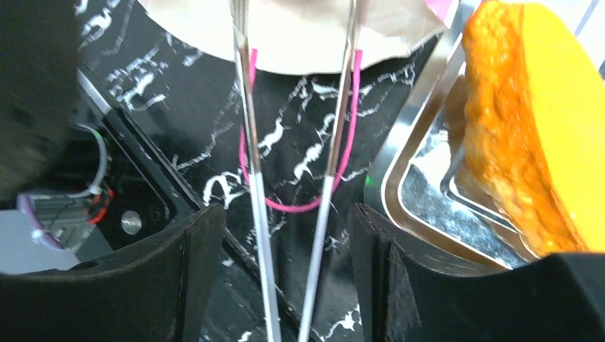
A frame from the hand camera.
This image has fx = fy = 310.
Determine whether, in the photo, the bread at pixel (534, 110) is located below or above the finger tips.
Above
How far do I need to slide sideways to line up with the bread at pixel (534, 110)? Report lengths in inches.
Right: 3.9 in
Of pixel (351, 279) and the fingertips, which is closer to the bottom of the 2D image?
Pixel (351, 279)
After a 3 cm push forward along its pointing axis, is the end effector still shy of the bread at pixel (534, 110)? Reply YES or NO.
NO
